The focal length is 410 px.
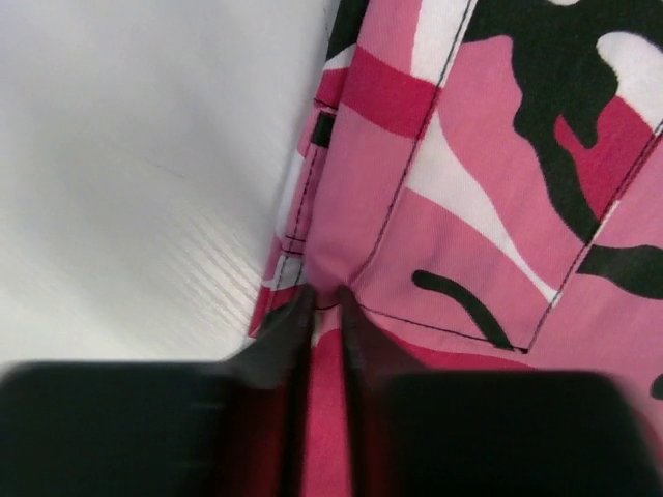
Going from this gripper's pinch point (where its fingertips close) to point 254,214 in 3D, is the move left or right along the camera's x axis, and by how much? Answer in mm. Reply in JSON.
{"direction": "left", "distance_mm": 25}

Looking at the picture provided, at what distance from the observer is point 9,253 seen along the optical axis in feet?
0.464

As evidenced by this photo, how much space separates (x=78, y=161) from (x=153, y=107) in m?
0.031

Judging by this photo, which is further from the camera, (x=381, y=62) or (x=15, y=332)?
(x=15, y=332)

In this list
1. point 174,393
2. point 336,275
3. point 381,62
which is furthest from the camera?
point 336,275

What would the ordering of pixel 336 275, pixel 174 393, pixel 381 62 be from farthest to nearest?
pixel 336 275 > pixel 381 62 > pixel 174 393

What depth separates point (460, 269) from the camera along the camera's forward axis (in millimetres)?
145

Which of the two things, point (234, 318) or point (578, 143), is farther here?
point (234, 318)

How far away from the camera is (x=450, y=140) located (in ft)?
0.420

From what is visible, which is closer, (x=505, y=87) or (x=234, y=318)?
(x=505, y=87)

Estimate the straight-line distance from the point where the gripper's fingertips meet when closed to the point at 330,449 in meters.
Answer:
0.072

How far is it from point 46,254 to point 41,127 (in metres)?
0.045

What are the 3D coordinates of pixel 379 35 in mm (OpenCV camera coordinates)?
(13, -60, 113)

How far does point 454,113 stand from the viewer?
0.125 meters

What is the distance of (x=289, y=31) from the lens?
11.9 cm

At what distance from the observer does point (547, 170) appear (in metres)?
0.133

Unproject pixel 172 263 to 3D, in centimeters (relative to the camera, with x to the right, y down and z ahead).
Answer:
(-5.8, 0.6, 14.7)

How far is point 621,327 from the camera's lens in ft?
0.504

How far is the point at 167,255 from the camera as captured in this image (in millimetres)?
146

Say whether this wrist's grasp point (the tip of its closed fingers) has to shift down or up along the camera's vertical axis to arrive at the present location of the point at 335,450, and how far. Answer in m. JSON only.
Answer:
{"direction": "down", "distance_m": 0.069}

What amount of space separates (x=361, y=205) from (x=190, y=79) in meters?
0.066

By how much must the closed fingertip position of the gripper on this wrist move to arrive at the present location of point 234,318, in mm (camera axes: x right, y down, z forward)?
(-36, 9, 9)

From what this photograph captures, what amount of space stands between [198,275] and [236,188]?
3.7 cm

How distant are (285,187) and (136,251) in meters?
0.059

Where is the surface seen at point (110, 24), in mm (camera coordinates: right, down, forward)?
(-64, -64, 116)

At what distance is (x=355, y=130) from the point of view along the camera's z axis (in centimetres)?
12.4

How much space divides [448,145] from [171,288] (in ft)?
0.362
